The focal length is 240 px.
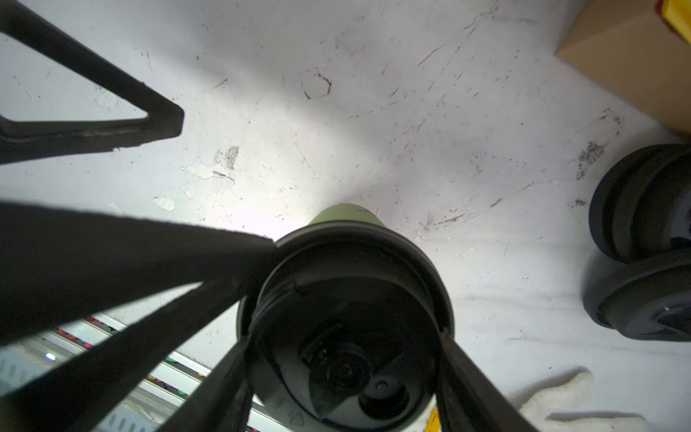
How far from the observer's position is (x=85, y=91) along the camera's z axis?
0.621ft

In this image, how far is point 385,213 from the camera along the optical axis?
20.0 cm

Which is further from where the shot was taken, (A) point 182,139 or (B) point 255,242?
(A) point 182,139

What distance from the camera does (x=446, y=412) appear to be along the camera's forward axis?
0.07 meters

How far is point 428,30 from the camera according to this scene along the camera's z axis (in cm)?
17.2

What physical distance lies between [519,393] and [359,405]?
0.24m

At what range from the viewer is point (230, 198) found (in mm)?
202

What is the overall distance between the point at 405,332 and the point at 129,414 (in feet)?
1.09

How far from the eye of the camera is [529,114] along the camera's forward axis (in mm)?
181

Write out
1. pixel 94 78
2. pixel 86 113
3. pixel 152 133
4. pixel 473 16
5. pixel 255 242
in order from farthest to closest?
pixel 86 113 > pixel 473 16 > pixel 152 133 > pixel 94 78 > pixel 255 242

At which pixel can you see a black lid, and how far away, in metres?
(348, 318), 0.078 metres

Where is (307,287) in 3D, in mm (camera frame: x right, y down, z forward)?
(-10, 23, 75)

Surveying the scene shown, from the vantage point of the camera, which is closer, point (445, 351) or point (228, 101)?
point (445, 351)

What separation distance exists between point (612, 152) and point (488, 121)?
0.10 m

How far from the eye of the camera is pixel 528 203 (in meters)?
0.20

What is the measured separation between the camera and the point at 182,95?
18.7 centimetres

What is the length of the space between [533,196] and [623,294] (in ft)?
0.28

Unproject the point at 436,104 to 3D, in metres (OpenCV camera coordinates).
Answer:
(0.071, -0.073, 0.182)
